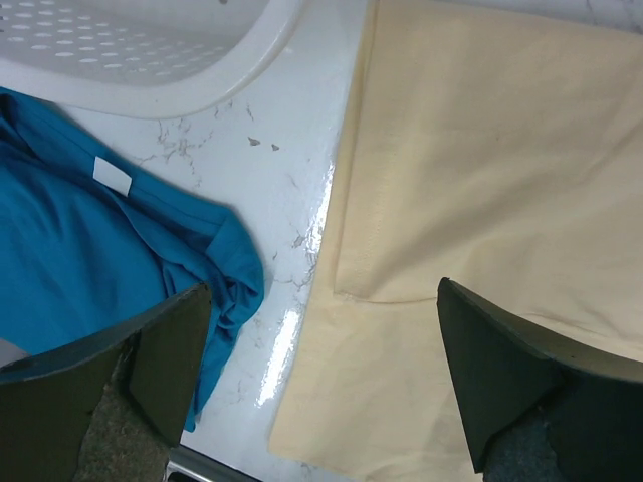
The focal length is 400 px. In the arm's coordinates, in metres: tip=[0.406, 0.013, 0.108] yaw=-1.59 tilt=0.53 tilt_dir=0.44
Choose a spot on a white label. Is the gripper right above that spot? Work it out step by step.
White label: at (108, 175)
Going straight down, the gripper lands at: (364, 212)
Offset right in the image ≈ -0.170 m
Offset up in the image ≈ 0.015 m
Image right, in the arm's axes = (cos(yaw), sin(yaw)) = (cos(-1.59), sin(-1.59)) = (-0.019, -1.000)
Image up, in the arm's axes = (-sin(yaw), cos(yaw)) = (1.000, -0.019)
Move = offset right × image right + offset up × image up = -0.170 × (-0.019, -1.000) + 0.015 × (1.000, -0.019) = (0.018, 0.170) m
Goal = tip + move = (0.406, 0.013) + (0.018, 0.170) = (0.424, 0.183) m
Distance to move = √(0.018² + 0.170²) = 0.171 m
Lined up (within 0.02 m)? 0.171 ≥ 0.02, so no
